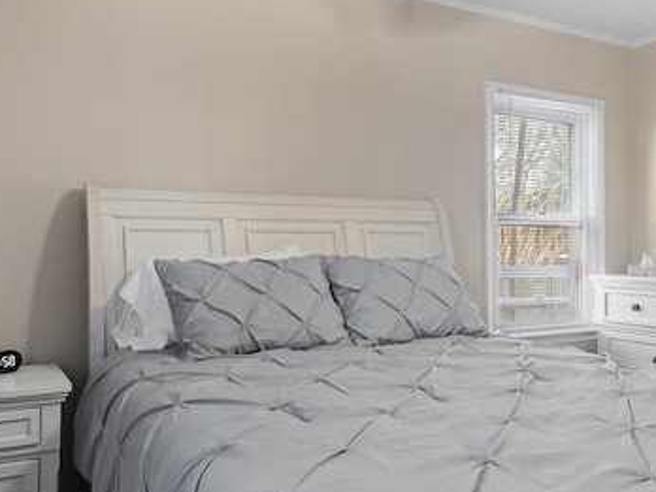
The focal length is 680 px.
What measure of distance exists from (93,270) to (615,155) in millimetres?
3222

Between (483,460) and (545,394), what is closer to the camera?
(483,460)

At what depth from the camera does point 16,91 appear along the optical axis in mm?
2705

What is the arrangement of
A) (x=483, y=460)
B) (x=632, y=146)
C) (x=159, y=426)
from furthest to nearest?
(x=632, y=146) > (x=159, y=426) > (x=483, y=460)

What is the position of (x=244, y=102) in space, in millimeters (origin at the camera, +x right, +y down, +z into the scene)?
(-376, -654, 3122)

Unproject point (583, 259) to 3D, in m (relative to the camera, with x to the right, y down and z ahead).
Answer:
(1.62, 0.08, 4.21)

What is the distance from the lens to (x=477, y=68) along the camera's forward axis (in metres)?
3.73

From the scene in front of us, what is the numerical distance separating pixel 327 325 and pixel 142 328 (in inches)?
26.9

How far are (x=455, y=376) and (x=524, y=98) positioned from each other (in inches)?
98.1

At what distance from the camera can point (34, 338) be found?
2.73 meters

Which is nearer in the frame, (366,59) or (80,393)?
(80,393)

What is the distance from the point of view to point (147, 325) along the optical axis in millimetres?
2579

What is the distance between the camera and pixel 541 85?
156 inches

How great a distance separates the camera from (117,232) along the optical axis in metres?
2.76

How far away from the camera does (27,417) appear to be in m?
2.20

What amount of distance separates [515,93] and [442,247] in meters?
1.12

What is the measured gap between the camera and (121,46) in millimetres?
2875

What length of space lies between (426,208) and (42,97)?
183 cm

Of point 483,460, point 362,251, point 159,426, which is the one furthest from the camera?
point 362,251

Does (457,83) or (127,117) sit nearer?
(127,117)

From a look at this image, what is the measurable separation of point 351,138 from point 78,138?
1.26 meters

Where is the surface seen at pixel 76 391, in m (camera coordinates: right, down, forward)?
(-0.97, 0.56, 2.76)

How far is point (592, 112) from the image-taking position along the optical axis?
419 cm
